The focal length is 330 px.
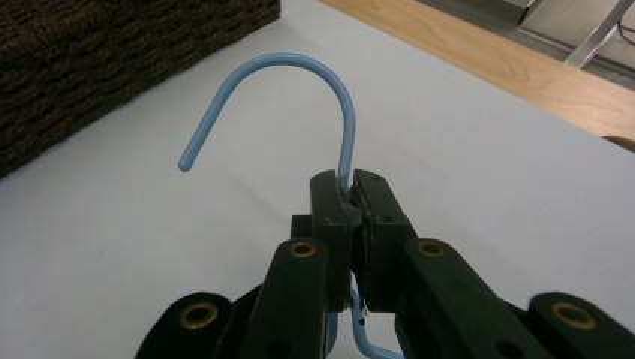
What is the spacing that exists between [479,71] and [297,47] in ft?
0.548

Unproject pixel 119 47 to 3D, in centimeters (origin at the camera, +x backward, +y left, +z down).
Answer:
(-21.7, 13.3, -8.9)

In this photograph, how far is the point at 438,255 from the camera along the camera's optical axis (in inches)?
2.67

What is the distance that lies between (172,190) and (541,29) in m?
1.647

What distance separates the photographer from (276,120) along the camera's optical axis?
23.7 centimetres

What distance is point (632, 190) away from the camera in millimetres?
201

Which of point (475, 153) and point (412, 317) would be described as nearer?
point (412, 317)

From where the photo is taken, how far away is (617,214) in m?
0.192

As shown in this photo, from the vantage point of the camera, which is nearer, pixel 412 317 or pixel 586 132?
pixel 412 317

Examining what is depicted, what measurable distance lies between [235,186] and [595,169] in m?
0.233

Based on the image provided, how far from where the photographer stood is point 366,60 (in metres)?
0.273

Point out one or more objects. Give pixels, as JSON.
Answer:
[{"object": "hook", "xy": [310, 65]}]

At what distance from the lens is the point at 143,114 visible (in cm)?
24.1

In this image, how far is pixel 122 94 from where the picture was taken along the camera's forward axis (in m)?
0.238

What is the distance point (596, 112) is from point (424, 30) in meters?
0.168

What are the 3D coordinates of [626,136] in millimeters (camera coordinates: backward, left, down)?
(-253, -242, -33)

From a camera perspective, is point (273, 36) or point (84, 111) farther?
point (273, 36)

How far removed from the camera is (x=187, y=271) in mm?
178
